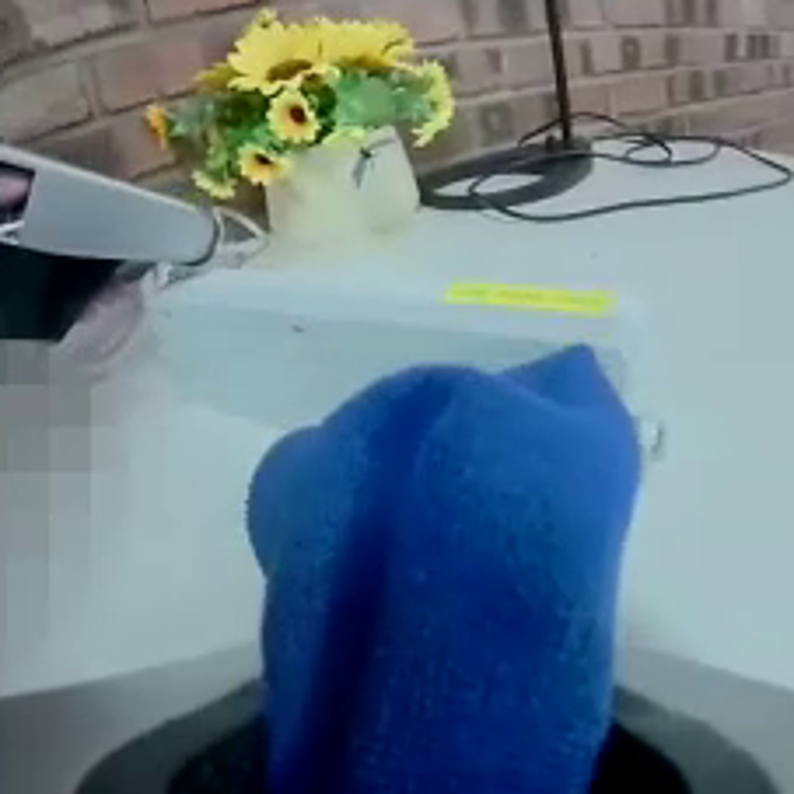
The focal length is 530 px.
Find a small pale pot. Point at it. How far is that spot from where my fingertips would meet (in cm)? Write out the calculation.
Where the fingertips would meet: at (411, 603), depth ≈ 10.7 cm
Small pale pot: at (337, 190), depth ≈ 37.9 cm
Forward = object depth − fingertip depth = 37.9 − 10.7 = 27.2 cm
Right of the fingertips ≈ -7.2 cm
Down from the fingertips ≈ -17.6 cm
Distance = √(forward² + right² + down²) = √(27.2² + (-7.2)² + (-17.6)²) = 33.2 cm
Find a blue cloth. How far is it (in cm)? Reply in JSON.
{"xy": [431, 536], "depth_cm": 6.7}
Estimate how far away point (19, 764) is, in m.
0.09
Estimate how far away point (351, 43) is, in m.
0.35
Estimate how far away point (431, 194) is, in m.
0.45
